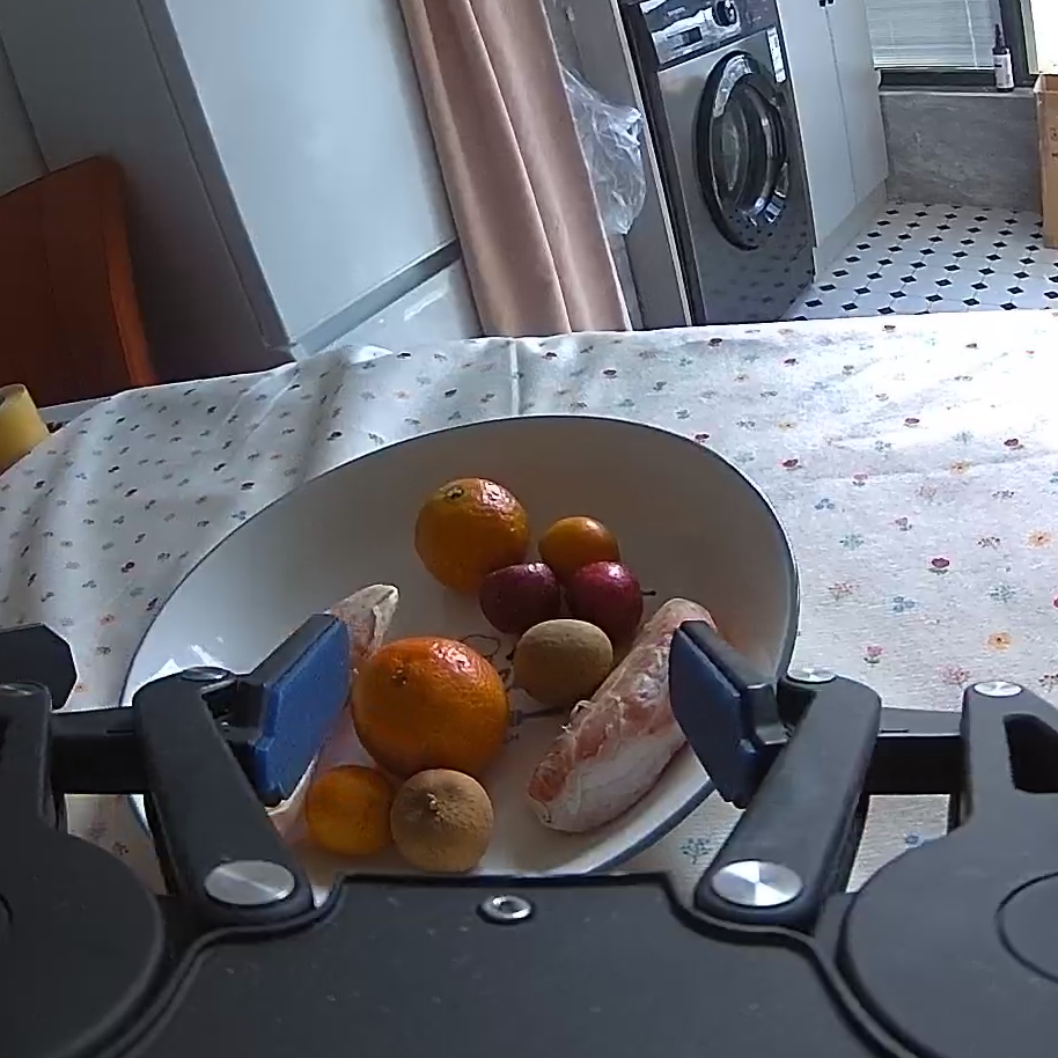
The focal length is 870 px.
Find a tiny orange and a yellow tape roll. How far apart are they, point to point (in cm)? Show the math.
Tiny orange: at (572, 543), depth ≈ 27.4 cm
Yellow tape roll: at (0, 428), depth ≈ 50.6 cm
Offset in the image plane ≈ 36.0 cm
Depth offset = 50.6 − 27.4 = 23.2 cm
Total distance = √(offset in the image plane² + depth offset²) = √(36.0² + 23.2²) = 42.8 cm
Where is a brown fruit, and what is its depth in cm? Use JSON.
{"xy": [436, 815], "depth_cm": 19.3}
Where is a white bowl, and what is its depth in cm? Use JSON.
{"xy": [688, 518], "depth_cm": 26.8}
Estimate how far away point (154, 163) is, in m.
1.01
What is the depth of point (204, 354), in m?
1.14
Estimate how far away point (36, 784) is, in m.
0.07
